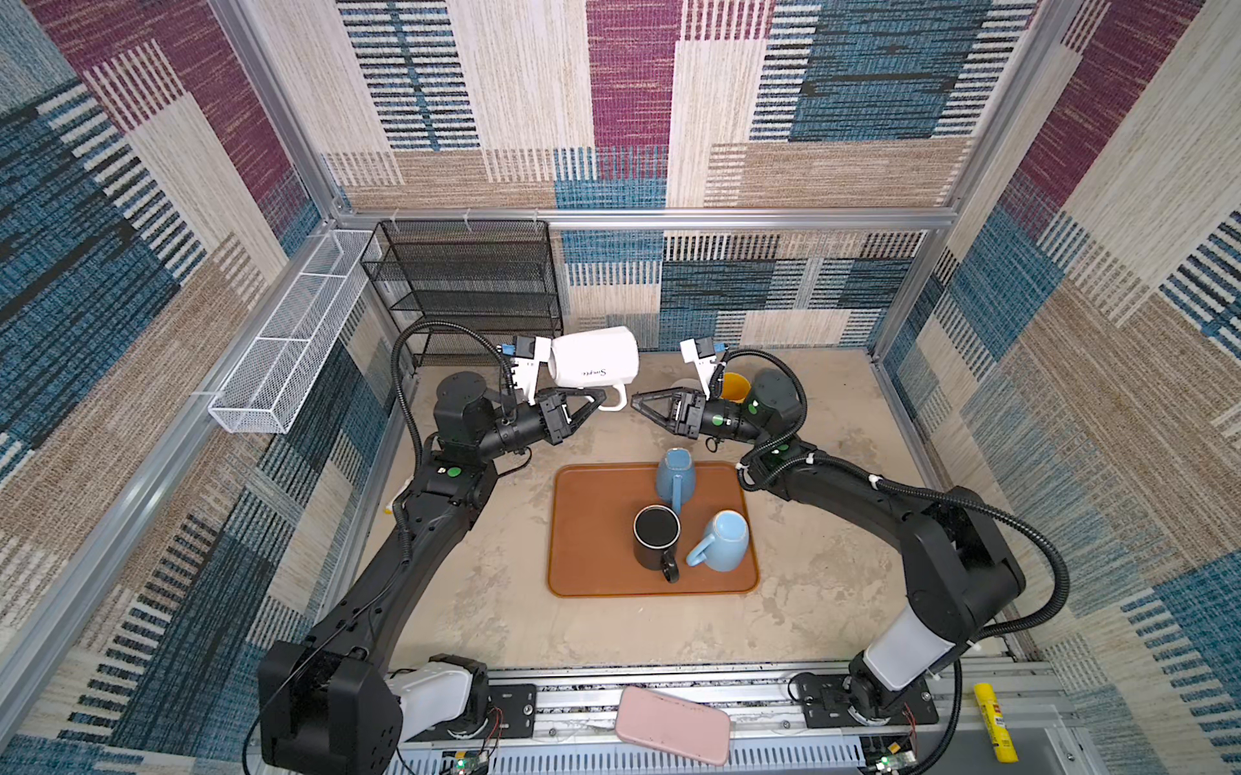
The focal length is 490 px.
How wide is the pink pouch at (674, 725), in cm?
6.9
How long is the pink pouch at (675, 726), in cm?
17.2
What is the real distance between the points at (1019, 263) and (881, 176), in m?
0.28
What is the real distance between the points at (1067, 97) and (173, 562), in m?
1.39
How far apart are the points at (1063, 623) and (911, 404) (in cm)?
52.1
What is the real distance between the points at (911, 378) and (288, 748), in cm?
126.0
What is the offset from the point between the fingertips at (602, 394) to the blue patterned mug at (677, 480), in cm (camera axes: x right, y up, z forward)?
12.9, -15.6, 21.0
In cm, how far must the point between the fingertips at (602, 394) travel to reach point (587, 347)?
7.1
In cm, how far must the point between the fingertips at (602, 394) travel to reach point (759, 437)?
22.7
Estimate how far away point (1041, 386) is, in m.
0.78
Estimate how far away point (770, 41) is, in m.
0.75
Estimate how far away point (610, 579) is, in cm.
86.9
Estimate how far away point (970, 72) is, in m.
0.80
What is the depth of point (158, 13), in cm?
60.6
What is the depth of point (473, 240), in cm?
102.0
